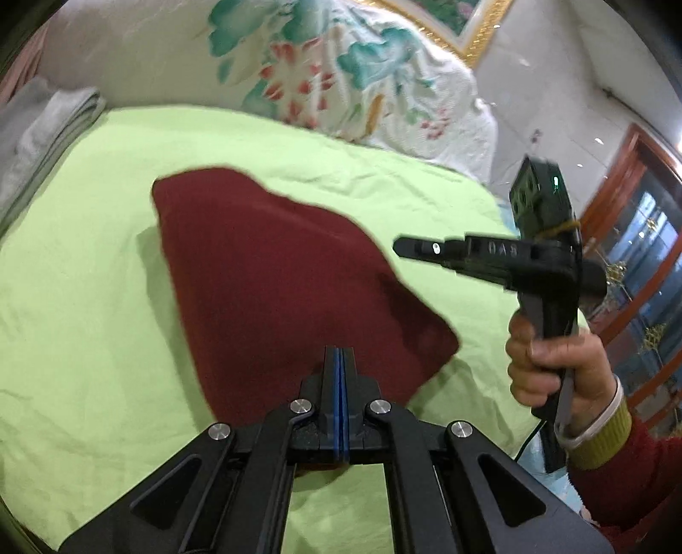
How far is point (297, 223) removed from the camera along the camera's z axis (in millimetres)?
210

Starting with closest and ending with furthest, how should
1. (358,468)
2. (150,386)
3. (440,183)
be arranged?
(150,386)
(358,468)
(440,183)

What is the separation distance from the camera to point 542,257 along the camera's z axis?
11.9cm

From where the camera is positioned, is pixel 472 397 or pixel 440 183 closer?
pixel 472 397

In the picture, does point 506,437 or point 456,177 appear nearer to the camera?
point 506,437

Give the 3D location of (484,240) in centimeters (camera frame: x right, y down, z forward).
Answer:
(9.0, -2.7, 13.9)

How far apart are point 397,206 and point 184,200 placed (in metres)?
0.40

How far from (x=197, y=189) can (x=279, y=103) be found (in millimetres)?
403

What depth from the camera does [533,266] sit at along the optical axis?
0.12m

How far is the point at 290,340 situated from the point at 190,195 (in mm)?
142

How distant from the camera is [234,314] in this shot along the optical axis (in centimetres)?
14.8

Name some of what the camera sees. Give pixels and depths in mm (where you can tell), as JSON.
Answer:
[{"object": "green sheet", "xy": [85, 298]}, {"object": "dark red sweater", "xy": [277, 294], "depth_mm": 164}]

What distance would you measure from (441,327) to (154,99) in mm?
610

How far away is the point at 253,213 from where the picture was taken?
0.622ft

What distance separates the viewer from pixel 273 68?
0.38 meters

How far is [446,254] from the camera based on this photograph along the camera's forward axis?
177 mm

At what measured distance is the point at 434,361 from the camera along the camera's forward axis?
21.8 centimetres

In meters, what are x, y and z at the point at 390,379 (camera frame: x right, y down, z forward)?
(0.039, 0.068, 0.180)
